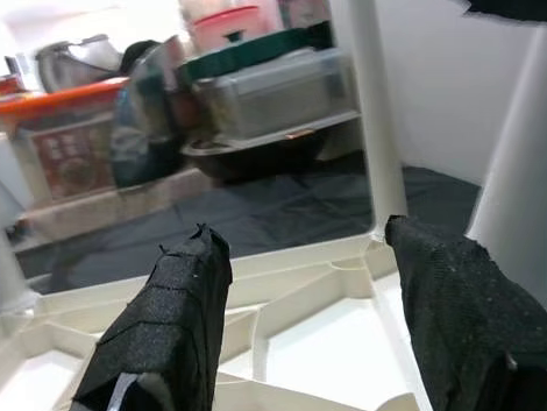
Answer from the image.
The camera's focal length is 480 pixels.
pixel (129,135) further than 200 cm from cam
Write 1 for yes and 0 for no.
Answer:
0
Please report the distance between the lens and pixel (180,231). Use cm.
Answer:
84.2
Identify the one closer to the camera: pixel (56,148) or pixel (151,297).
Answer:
pixel (151,297)
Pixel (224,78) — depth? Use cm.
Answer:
95.2
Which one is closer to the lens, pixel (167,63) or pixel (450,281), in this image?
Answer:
pixel (450,281)
